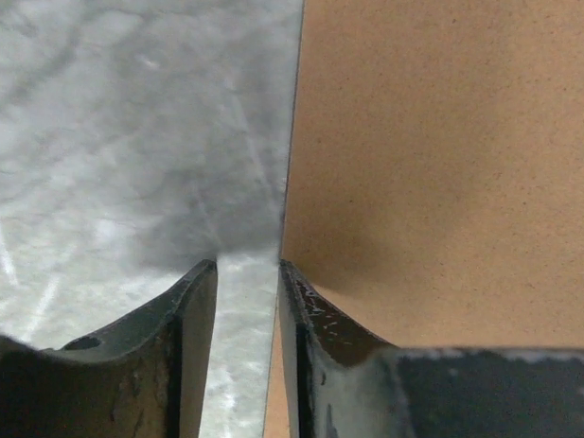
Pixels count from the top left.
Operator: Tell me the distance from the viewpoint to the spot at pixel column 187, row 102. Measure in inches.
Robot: 4.8 in
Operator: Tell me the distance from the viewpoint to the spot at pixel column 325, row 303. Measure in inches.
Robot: 4.0 in
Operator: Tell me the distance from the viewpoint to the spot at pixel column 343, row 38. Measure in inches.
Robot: 4.7 in
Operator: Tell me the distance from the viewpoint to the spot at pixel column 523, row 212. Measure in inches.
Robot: 5.7 in
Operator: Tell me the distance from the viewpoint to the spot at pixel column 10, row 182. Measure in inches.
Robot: 4.8 in
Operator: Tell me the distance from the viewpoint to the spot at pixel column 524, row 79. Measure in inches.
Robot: 5.1 in
